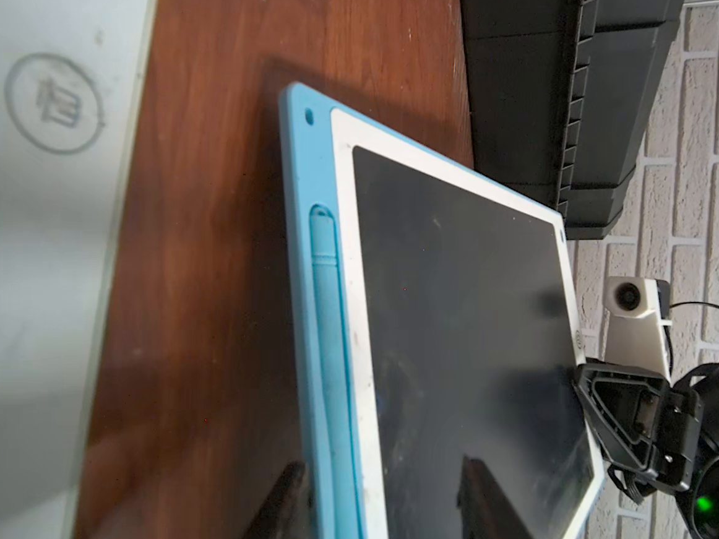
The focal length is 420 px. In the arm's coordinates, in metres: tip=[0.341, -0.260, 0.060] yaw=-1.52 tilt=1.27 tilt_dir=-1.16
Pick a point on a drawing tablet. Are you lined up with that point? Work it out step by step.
Drawing tablet: at (448, 336)
Going straight down, the gripper lands at: (345, 463)
Error right in the image: about 0.069 m
Error up in the image: about 0.005 m
Image right, in the arm's axes = (cos(yaw), sin(yaw)) = (cos(-1.52), sin(-1.52)) = (0.051, -0.999)
Image up, in the arm's axes = (-sin(yaw), cos(yaw)) = (0.999, 0.051)
Move = error right * image right + error up * image up = 0.069 * (0.051, -0.999) + 0.005 * (0.999, 0.051) = (0.009, -0.069) m
Target = tip + move = (0.341, -0.260) + (0.009, -0.069) = (0.350, -0.329) m
Length of the move = sqrt(0.009^2 + (-0.069)^2) = 0.070 m
Lined up (within 0.02 m)? 0.070 >= 0.02, so no
